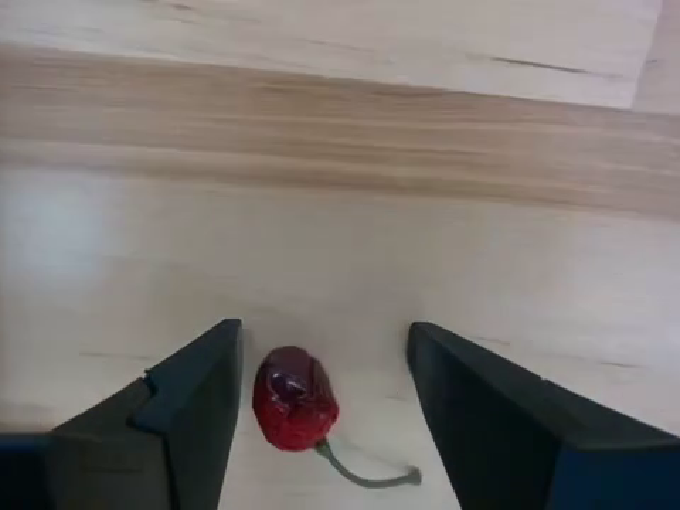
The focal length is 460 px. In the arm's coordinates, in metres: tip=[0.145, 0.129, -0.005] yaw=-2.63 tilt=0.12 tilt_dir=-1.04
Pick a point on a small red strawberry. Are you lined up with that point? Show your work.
Small red strawberry: pixel (293, 400)
Spot straight below the gripper: (328, 333)
Error right in the image ≈ -0.009 m
Error up in the image ≈ -0.011 m
Image right, in the arm's axes = (cos(yaw), sin(yaw)) = (cos(-2.63), sin(-2.63)) = (-0.872, -0.490)
Image up, in the arm's axes = (-sin(yaw), cos(yaw)) = (0.490, -0.872)
Move = error right · image right + error up · image up = -0.009 · (-0.872, -0.490) + (-0.011) · (0.490, -0.872) = (0.002, 0.014) m
Goal = tip + move = (0.145, 0.129) + (0.002, 0.014) = (0.147, 0.143) m
Distance to move = √(0.002² + 0.014²) = 0.014 m
Lined up (within 0.02 m)? 0.014 < 0.02, so yes
